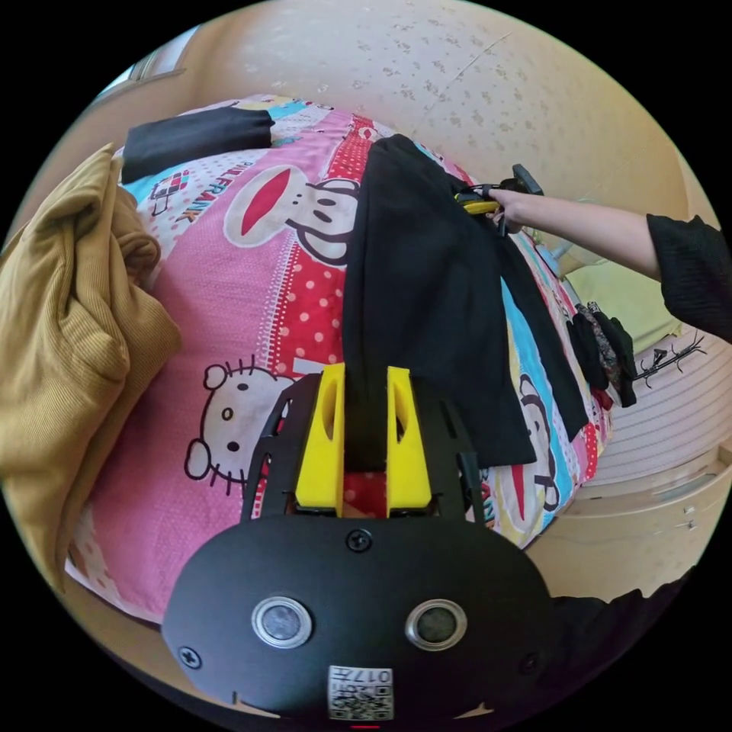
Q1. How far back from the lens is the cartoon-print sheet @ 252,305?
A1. 13.4 centimetres

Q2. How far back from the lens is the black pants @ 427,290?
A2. 20.7 centimetres

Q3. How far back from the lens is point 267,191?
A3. 17.3 centimetres

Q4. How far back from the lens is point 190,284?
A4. 11.6 centimetres

